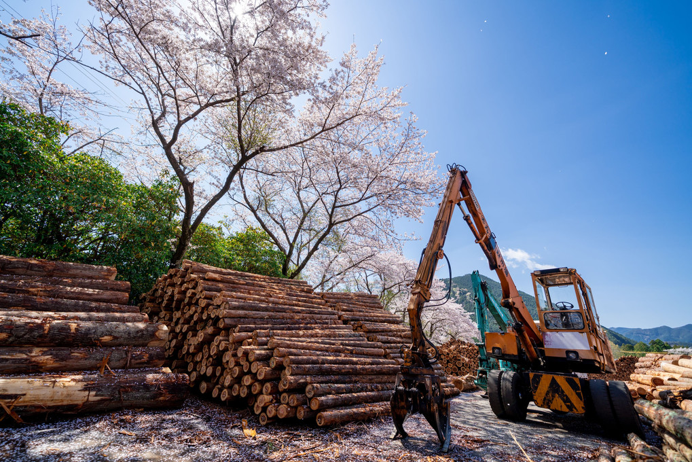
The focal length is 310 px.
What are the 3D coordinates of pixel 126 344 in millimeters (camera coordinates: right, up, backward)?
(-3849, -1996, -5461)

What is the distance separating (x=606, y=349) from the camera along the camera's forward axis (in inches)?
314

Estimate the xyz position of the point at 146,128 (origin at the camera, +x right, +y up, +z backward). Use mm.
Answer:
(-8526, 4393, -13289)

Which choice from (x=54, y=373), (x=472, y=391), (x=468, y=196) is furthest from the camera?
(x=472, y=391)

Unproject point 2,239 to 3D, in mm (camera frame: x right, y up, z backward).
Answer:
(-8877, -219, -8039)

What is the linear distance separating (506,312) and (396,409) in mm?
8989

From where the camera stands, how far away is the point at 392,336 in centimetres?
1006

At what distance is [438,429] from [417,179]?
1223 cm

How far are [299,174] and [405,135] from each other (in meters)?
5.99

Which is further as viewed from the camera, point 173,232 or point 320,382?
point 173,232

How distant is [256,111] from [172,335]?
9.89 meters

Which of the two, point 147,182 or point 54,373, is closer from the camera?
point 54,373

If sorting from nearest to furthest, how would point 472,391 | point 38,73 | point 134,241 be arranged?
point 134,241, point 472,391, point 38,73

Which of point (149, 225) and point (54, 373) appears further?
point (149, 225)

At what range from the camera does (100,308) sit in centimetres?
605

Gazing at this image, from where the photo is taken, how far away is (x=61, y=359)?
4.71 metres

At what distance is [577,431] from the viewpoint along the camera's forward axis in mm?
6387

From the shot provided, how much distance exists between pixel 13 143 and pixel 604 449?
532 inches

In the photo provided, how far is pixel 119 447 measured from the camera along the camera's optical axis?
3.64 m

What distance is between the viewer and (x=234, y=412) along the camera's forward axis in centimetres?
578

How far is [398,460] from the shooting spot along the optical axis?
3.97m

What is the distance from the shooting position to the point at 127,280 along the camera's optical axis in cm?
948

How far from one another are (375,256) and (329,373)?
1417 centimetres
